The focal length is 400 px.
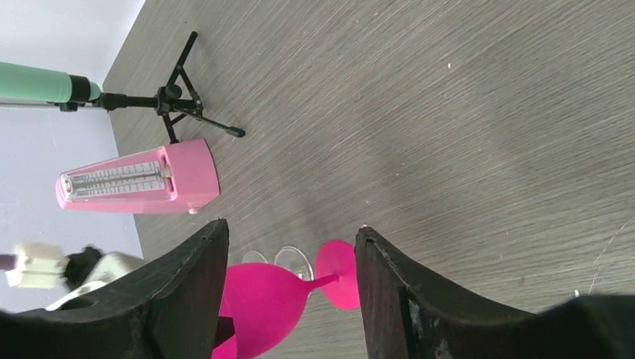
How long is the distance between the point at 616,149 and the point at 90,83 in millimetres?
474

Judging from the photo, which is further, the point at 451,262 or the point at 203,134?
the point at 203,134

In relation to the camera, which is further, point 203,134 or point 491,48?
point 203,134

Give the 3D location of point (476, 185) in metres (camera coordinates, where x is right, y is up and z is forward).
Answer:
(0.126, -0.005, 0.324)

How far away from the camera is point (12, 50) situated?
72.8 cm

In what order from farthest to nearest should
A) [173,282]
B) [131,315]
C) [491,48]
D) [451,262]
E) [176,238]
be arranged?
[176,238] → [451,262] → [491,48] → [173,282] → [131,315]

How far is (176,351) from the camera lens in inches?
3.36

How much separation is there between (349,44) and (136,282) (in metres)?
0.356

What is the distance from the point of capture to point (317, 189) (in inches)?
17.59

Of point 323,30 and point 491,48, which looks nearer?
point 491,48

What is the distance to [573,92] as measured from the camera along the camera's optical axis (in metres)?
0.275

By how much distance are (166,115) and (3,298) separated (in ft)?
1.620

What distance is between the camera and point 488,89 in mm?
313

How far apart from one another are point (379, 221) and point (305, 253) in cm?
11.6

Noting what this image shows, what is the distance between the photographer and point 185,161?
56.6cm

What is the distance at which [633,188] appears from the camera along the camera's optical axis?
25.7 cm

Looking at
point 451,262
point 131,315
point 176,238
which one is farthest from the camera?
point 176,238

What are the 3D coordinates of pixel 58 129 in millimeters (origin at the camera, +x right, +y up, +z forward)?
(-589, 114, 878)

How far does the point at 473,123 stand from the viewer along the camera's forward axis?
1.057ft

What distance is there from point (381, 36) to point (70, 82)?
319mm

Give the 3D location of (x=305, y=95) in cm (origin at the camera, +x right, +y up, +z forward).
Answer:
(-1.4, 9.4, 44.8)

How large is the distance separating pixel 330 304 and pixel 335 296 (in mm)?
18

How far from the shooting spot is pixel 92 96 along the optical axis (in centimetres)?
43.1
